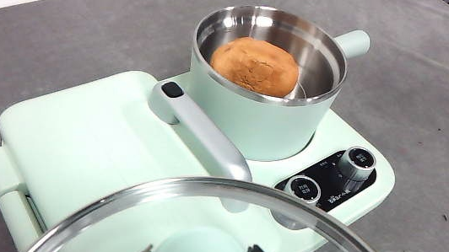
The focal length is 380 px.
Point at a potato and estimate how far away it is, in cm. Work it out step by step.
Location: (255, 65)
Opposite edges: (213, 51), (298, 79)
Size in the image = √((298 - 213)² + (79 - 51)²) = 89 px
Actual size ≈ 9.1 cm
Distance = focal length × actual size / size in the image = 380 × 9.1 / 89 = 38.9 cm
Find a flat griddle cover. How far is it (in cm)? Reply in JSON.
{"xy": [93, 140], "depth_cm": 35.1}
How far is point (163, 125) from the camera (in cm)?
37.4
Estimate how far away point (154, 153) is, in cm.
35.0
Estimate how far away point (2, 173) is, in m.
0.33
